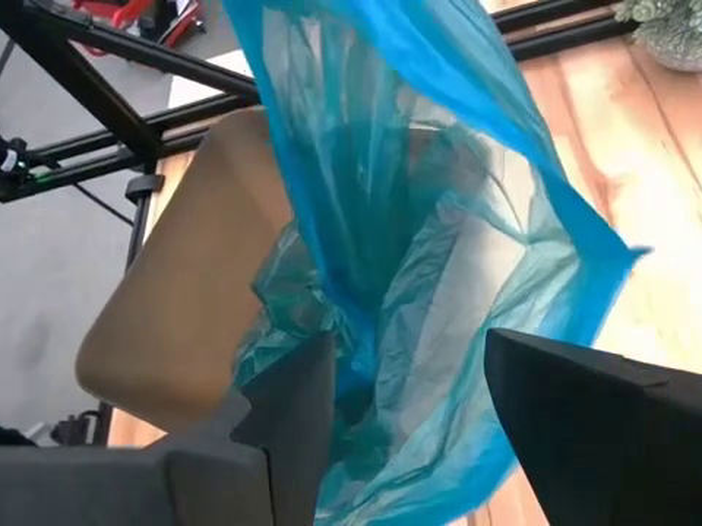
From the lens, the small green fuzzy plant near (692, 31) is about 41.9 centimetres away.
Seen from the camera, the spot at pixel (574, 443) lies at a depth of 6.4 centimetres.
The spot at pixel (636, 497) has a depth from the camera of 5.0 centimetres.
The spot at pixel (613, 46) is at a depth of 54.2 centimetres.
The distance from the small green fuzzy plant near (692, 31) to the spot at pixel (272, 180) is 40.4 centimetres.
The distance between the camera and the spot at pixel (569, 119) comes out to 51.5 centimetres.
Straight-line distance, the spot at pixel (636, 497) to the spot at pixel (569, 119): 54.2 centimetres.
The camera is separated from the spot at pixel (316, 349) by 9.3 centimetres.
